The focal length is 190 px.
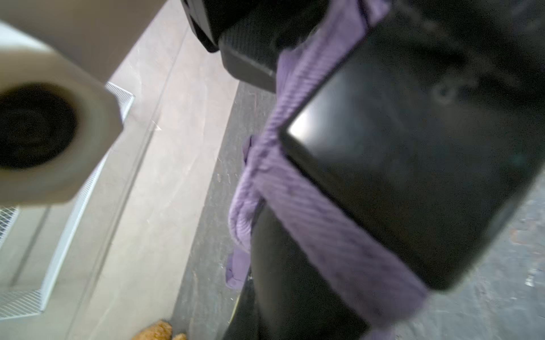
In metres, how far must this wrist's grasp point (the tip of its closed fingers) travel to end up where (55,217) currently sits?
0.600

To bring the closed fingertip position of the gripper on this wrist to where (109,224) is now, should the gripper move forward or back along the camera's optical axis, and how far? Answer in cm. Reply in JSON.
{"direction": "forward", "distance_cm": 40.3}

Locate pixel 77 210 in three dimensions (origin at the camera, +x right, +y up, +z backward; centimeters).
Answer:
(-42.2, -9.9, -41.1)

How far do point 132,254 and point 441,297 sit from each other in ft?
2.172

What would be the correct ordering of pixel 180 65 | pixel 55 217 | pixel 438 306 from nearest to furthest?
pixel 438 306 → pixel 55 217 → pixel 180 65

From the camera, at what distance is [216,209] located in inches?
22.73

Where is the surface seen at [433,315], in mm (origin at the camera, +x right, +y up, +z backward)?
(174, -156, -206)

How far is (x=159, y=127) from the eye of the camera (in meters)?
0.590

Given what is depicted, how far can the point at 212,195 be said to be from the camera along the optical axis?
62.1 centimetres

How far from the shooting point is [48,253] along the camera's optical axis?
423 mm

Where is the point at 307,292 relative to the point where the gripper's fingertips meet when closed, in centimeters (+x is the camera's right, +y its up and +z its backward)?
(0.9, 1.9, 4.6)

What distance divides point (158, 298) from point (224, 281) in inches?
10.66

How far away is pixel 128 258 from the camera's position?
1.706 feet

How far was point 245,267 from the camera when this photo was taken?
14.0 cm

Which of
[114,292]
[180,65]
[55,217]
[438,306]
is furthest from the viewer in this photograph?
[180,65]

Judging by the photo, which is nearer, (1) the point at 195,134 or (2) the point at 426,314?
(2) the point at 426,314

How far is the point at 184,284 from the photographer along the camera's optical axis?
57.2cm

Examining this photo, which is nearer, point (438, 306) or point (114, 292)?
point (438, 306)

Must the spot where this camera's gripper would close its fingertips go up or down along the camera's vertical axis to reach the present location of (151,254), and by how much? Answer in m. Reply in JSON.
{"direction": "down", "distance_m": 0.202}

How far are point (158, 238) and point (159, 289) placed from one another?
141 millimetres

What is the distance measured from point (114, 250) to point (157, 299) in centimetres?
18.4

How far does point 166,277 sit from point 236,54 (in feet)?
2.263

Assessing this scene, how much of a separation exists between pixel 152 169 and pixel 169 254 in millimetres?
252

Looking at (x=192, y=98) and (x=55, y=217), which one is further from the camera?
(x=192, y=98)

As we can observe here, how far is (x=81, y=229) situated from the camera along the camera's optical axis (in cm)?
46.4

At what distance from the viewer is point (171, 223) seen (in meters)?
0.594

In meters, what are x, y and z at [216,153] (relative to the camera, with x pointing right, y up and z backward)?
(-0.207, 0.030, -0.704)
